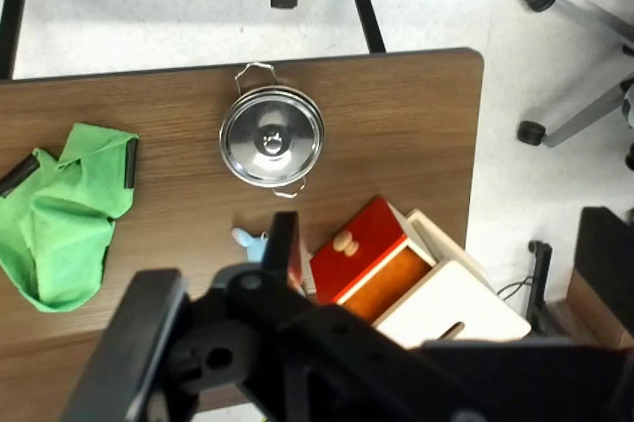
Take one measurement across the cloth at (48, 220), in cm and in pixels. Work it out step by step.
Actual span ≈ 17.3 cm
Endpoints: (20, 293), (86, 123)
Span in pixels = √((86 - 20)² + (293 - 123)²) = 182 px
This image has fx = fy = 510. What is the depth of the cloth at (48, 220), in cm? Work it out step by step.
Distance from the camera = focal length × actual span / span in pixels = 510 × 17.3 / 182 = 48.5 cm
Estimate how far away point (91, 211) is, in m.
0.46
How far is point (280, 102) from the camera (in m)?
0.46
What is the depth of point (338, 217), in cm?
55.8
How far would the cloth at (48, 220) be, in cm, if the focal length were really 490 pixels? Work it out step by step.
Distance from the camera = focal length × actual span / span in pixels = 490 × 17.3 / 182 = 46.6 cm
